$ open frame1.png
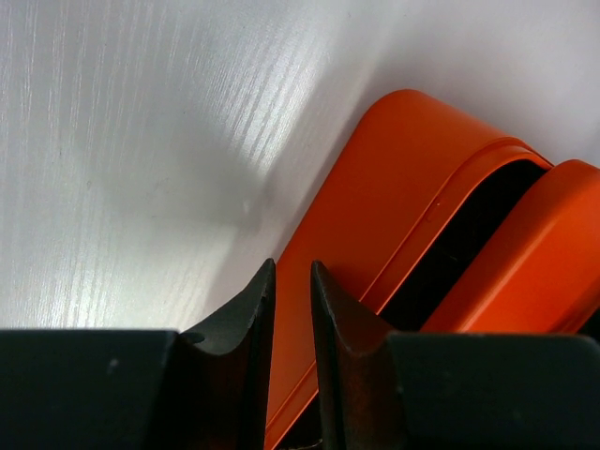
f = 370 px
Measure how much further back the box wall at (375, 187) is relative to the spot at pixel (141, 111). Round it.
0.02 m
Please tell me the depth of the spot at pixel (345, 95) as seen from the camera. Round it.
0.14 m
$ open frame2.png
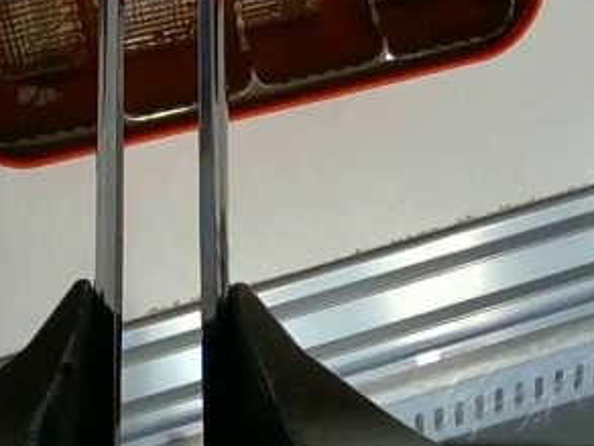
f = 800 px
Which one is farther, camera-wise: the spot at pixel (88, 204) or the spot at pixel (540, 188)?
the spot at pixel (540, 188)
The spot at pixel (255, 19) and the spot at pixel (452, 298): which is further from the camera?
the spot at pixel (452, 298)
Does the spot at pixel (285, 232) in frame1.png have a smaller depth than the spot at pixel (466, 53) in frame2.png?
yes
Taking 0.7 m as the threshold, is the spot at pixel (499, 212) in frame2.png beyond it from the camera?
no
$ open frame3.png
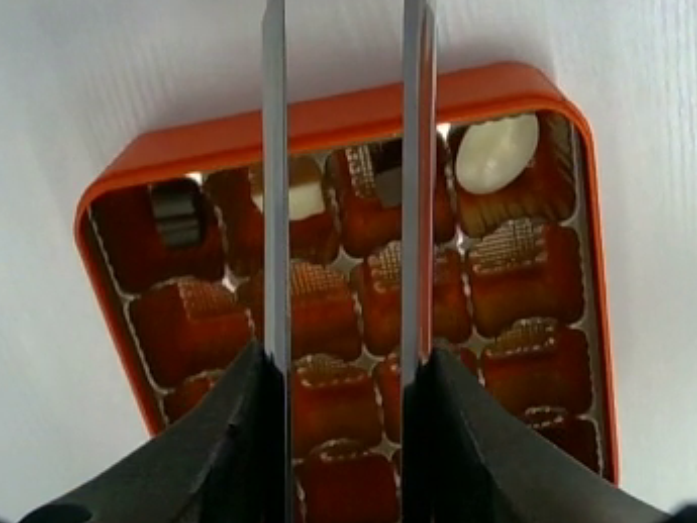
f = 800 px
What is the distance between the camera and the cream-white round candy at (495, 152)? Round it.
0.30 m
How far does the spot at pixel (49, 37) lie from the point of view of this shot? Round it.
0.31 m
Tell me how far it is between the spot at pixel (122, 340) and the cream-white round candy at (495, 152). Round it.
0.16 m
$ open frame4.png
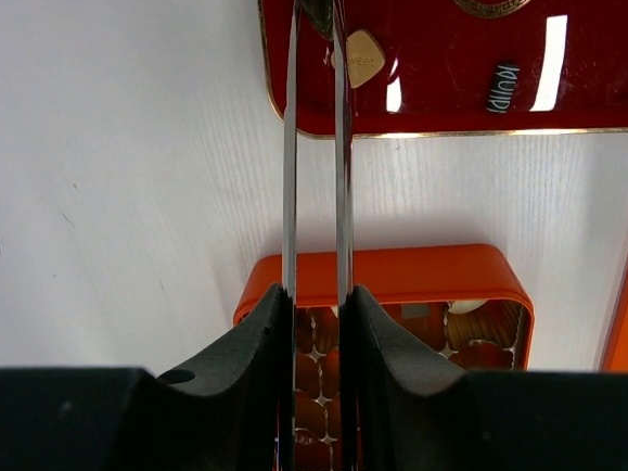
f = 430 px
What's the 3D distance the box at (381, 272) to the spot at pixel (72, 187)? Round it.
0.22 m
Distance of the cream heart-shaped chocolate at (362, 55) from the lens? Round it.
0.23 m
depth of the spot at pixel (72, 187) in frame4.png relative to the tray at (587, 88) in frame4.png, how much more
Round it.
0.06 m
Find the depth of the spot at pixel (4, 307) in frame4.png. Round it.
0.36 m
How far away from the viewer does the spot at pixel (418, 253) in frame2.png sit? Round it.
0.37 m
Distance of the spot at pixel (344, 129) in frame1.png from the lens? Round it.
0.15 m
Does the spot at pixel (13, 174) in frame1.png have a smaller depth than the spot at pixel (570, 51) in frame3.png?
yes
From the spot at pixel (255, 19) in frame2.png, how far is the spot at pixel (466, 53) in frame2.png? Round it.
0.07 m
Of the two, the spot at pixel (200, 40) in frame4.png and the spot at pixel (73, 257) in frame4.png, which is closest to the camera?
the spot at pixel (200, 40) in frame4.png
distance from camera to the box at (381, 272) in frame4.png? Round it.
0.27 m
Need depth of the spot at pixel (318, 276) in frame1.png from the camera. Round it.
0.13 m
